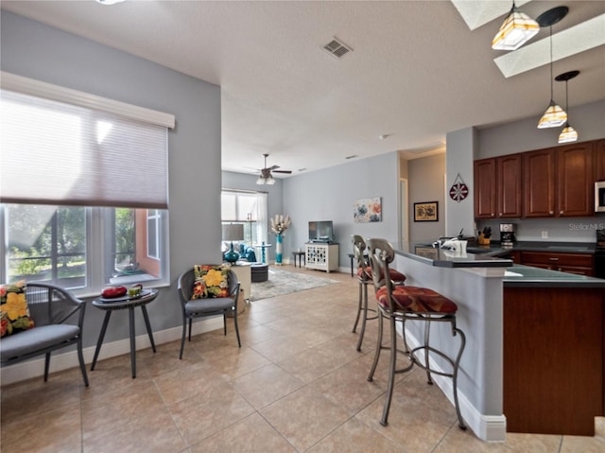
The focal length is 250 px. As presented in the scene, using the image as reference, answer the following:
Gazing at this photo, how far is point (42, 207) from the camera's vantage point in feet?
7.17

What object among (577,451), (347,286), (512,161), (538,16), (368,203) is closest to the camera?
(577,451)

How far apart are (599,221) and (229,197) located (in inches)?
303

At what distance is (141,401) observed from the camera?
70.7 inches

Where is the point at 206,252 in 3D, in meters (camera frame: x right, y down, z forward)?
(-1.15, 0.31, 3.03)

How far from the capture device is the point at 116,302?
2113mm

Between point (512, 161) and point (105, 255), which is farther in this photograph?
point (512, 161)

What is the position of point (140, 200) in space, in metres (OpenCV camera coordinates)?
(-1.65, -0.26, 2.56)

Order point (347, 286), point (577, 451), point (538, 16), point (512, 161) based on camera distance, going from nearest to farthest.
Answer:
point (577, 451), point (538, 16), point (512, 161), point (347, 286)

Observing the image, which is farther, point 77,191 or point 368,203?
point 368,203

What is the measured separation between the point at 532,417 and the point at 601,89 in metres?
4.07

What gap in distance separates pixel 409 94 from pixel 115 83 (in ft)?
10.9

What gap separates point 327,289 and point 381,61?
383cm

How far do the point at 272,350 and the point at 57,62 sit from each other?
3.22 m

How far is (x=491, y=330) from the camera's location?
1.44m

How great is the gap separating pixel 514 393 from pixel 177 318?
2.94 m

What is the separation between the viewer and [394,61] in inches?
103

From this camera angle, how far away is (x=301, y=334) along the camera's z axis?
2.91 meters

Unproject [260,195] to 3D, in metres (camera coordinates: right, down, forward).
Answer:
(-1.37, -1.02, 8.23)

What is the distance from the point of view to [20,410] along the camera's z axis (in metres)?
1.71

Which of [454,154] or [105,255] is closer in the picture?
[105,255]

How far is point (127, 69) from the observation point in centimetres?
248

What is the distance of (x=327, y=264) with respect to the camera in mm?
6930
